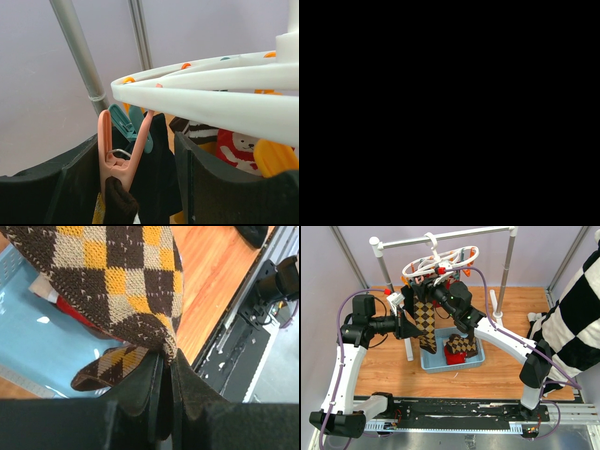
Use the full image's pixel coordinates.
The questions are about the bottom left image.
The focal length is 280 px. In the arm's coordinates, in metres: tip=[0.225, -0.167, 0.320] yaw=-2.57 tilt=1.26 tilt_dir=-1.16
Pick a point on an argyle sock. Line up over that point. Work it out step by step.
Argyle sock: pixel (100, 242)
Going straight down, the gripper lands at: (69, 391)
Gap right in the image ≈ -0.048 m (as if seen from straight overhead; perspective puts the point's pixel right of the landing spot)
Gap up in the image ≈ 0.029 m
Image right, in the arm's axes = (cos(yaw), sin(yaw)) = (cos(-2.57), sin(-2.57)) = (-0.841, -0.541)
Image up, in the arm's axes = (-sin(yaw), cos(yaw)) = (0.541, -0.841)
Move = gap right × image right + gap up × image up = -0.048 × (-0.841, -0.541) + 0.029 × (0.541, -0.841) = (0.056, 0.002) m
New position = tip + move = (0.225, -0.167) + (0.056, 0.002) = (0.281, -0.165) m
Length of the move = √(0.056² + 0.002²) = 0.056 m
Lined up before moving (within 0.02 m)? 0.056 ≥ 0.02, so no
